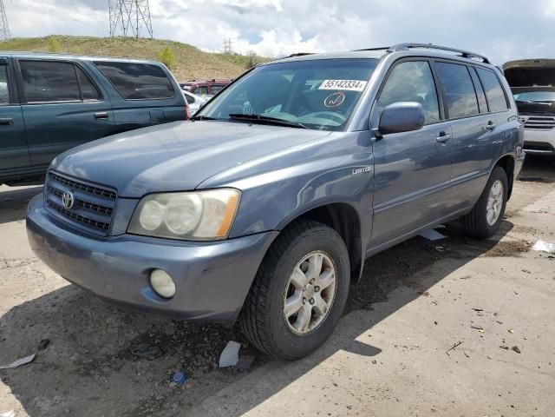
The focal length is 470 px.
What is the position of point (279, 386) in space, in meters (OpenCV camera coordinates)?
(0.01, 0.94, 2.47)

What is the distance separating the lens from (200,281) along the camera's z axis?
6.86 feet

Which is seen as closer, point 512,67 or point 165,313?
point 165,313

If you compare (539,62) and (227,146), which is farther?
(539,62)

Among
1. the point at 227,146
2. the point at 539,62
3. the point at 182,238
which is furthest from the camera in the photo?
the point at 539,62

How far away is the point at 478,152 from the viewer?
4145 mm

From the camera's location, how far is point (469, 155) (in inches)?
157

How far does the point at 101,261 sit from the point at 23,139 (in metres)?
3.89

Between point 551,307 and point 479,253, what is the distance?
44.4 inches

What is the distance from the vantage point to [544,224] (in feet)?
18.2

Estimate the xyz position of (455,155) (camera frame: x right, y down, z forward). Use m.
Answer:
(1.44, -0.42, 3.79)

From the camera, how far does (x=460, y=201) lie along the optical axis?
4086 millimetres

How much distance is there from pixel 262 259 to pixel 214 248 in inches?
12.1

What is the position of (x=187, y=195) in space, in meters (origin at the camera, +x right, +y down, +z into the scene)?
(-0.42, -0.06, 2.17)

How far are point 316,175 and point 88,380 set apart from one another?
163 centimetres

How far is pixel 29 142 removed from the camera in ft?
17.6

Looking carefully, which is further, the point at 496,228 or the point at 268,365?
the point at 496,228

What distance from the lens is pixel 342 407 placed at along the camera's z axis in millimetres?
2330

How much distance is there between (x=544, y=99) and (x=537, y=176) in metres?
1.73

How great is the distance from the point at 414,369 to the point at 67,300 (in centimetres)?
238

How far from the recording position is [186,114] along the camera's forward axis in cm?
675

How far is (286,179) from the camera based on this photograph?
2375 mm

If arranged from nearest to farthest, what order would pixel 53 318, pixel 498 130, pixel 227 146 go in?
pixel 227 146
pixel 53 318
pixel 498 130
